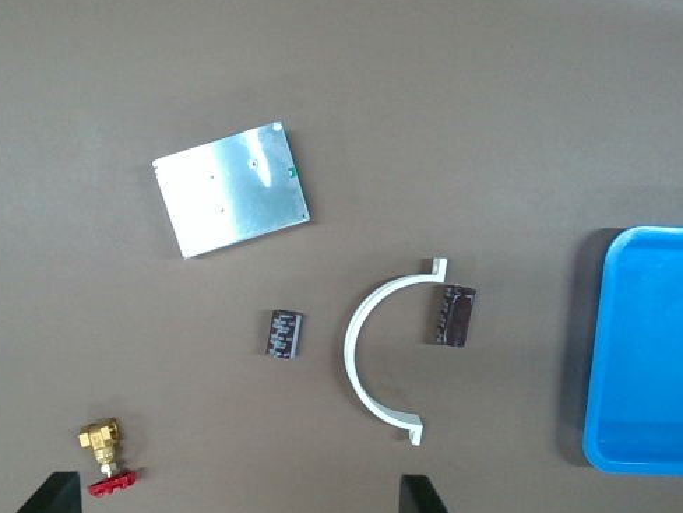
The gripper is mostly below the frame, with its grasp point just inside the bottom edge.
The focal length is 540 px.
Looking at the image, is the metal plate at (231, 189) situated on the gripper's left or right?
left
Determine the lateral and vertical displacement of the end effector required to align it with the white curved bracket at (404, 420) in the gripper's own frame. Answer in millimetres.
147 mm right, then 101 mm down
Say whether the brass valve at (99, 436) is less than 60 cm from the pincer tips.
yes
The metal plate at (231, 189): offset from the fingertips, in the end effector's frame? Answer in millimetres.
32 mm left, then 137 mm up, then 373 mm forward
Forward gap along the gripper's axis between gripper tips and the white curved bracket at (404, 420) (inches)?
15.8 in
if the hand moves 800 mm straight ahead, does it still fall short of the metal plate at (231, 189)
no
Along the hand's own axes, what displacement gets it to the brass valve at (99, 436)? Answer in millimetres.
175 mm left, then 118 mm down, then 397 mm forward
